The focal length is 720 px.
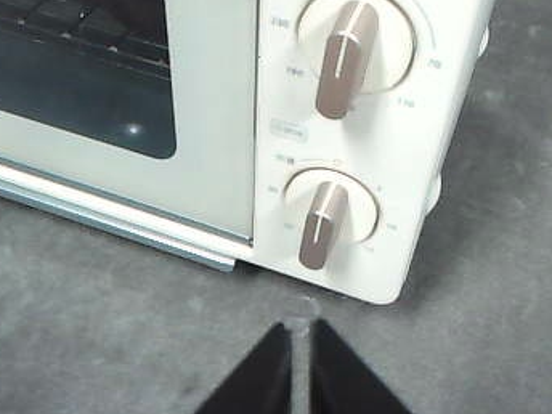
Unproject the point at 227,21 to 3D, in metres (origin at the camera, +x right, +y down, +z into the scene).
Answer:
(-0.016, -0.059, 0.229)

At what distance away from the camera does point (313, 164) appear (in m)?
0.257

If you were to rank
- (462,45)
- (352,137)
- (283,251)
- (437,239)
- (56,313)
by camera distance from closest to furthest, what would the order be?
1. (462,45)
2. (352,137)
3. (283,251)
4. (56,313)
5. (437,239)

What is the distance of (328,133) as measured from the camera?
0.243 metres

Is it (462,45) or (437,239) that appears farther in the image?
(437,239)

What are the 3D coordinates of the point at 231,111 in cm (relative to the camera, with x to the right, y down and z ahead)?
(-1.6, -3.4, 25.8)

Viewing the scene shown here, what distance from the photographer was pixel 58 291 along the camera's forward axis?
0.333m

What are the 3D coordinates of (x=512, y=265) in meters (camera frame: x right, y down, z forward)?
(0.116, 0.029, 0.354)

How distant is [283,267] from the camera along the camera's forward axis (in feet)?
1.013

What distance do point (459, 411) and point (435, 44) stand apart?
0.547ft

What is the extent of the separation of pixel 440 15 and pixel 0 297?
232 millimetres

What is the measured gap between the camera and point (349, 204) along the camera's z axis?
262 mm

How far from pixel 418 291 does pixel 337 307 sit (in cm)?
4.0

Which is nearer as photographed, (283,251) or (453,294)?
(283,251)

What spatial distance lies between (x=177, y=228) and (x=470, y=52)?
158 mm

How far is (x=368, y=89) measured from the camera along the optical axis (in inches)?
8.72

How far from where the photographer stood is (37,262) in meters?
0.342

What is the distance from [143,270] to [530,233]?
0.194m

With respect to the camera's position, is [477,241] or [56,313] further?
[477,241]

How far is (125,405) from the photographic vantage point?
298 millimetres

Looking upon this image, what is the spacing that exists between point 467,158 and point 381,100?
0.637 ft

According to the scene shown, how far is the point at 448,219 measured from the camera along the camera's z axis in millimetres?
372

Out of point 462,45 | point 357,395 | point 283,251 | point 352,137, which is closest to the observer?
point 357,395
